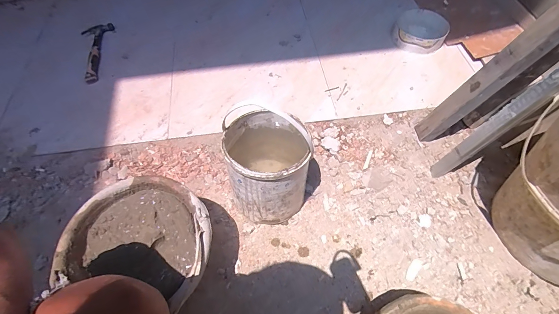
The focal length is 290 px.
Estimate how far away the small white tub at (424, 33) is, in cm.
102.7
